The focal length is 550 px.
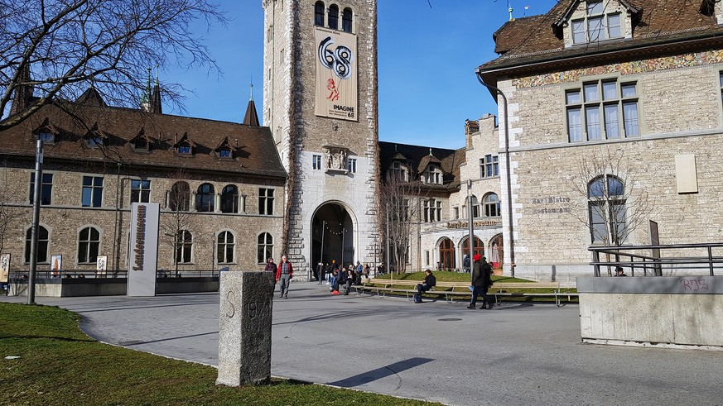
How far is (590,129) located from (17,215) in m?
32.9

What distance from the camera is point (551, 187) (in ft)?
77.4

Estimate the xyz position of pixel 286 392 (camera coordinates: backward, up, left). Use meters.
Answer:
(-5.80, -2.01, 0.79)

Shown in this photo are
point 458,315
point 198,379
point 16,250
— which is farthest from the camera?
point 16,250

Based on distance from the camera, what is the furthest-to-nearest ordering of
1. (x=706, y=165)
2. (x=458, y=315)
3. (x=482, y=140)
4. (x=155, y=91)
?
(x=482, y=140) > (x=706, y=165) > (x=458, y=315) > (x=155, y=91)

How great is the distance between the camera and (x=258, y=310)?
20.6 ft

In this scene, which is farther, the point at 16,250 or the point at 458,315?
the point at 16,250

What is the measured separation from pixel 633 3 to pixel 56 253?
35303 mm

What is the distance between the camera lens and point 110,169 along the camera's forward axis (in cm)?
3672

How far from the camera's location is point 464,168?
49.8 m

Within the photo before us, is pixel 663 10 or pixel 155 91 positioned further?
pixel 663 10

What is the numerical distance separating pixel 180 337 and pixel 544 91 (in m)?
19.0

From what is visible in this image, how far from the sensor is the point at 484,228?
141 ft

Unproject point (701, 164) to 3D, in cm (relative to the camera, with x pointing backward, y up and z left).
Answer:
(-2166, 151, -1344)

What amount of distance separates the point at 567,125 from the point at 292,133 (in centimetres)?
2273

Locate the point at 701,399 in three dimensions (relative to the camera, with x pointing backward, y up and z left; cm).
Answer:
(-572, -206, -355)

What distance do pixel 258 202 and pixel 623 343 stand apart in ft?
112

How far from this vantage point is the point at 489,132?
155ft

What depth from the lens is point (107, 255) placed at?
35969 mm

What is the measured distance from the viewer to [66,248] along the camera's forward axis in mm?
35000

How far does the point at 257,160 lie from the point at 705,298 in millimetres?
36622

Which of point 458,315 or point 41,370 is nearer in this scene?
point 41,370

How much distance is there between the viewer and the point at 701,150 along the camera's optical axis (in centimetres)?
2162
